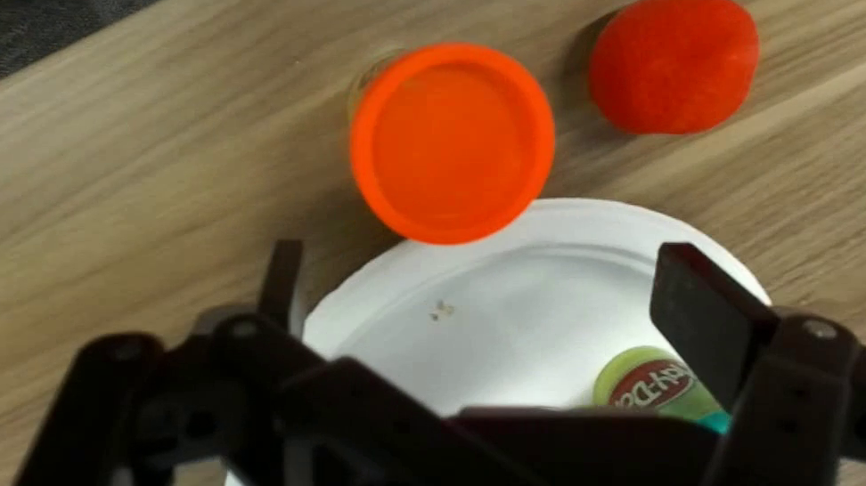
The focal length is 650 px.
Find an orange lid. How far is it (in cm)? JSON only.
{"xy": [452, 124], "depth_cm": 16.1}
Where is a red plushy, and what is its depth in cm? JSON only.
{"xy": [674, 60], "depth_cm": 17.7}
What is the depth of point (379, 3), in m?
0.200
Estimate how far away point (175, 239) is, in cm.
21.0
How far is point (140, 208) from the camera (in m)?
0.206
